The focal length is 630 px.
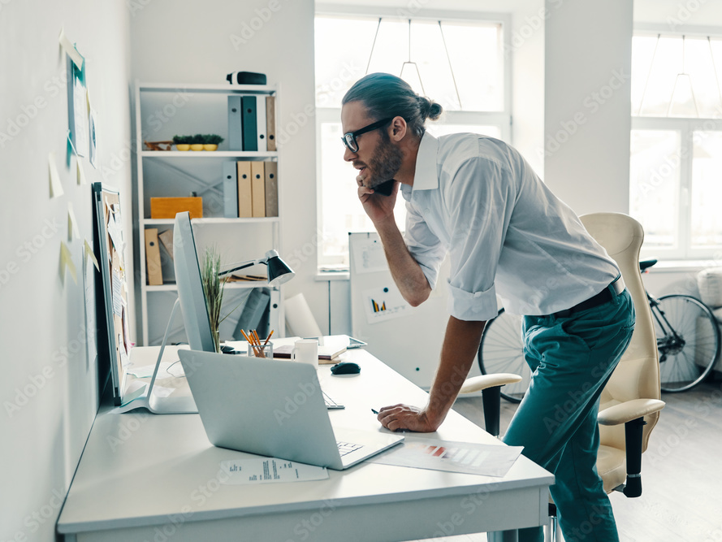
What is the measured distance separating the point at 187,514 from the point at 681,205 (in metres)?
4.89

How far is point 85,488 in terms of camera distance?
3.28 feet

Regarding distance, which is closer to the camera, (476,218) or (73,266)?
(73,266)

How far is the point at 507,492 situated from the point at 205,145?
2818 millimetres

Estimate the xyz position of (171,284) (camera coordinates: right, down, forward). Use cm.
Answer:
(-104, 8, 346)

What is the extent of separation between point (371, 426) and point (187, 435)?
371 millimetres

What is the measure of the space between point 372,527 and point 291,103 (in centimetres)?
321

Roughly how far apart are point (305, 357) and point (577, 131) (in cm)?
308

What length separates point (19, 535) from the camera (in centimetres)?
70

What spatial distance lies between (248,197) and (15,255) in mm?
2709

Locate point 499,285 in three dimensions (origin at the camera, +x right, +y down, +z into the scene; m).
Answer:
(0.34, 0.04, 1.56)

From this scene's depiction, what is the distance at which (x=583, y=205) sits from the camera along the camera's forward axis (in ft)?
13.8

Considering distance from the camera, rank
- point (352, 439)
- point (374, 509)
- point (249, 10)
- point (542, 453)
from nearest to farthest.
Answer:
1. point (374, 509)
2. point (352, 439)
3. point (542, 453)
4. point (249, 10)

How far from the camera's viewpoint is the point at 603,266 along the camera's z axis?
1.48m

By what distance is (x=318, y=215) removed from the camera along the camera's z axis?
429 centimetres

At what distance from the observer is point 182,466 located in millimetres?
1089

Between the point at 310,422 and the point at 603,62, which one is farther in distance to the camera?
the point at 603,62

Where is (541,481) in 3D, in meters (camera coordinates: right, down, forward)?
(0.29, 0.34, 1.01)

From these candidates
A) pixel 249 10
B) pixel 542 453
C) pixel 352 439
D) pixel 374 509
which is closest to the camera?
pixel 374 509

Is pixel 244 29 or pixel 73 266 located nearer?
pixel 73 266

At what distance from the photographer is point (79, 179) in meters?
1.26

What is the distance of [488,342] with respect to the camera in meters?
4.31

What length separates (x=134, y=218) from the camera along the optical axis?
3.58 meters
